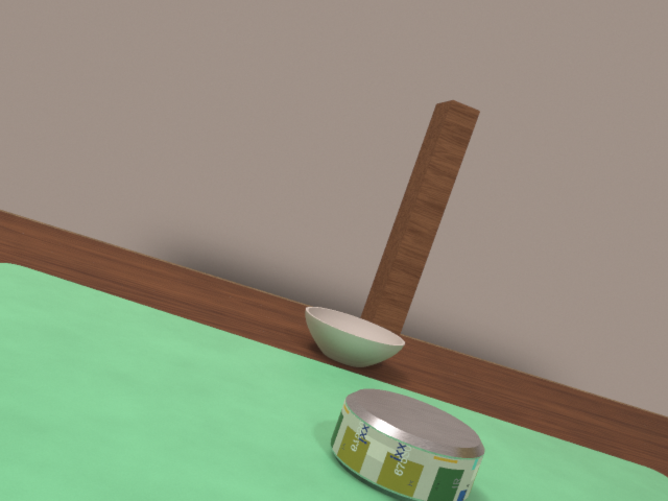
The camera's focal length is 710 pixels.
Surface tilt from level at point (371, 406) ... 1 degree
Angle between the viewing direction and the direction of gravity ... 85 degrees
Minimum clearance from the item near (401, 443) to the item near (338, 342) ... 0.160 m
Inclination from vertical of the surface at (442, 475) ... 0 degrees
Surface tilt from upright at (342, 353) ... 47 degrees
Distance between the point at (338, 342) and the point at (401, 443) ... 0.251 m
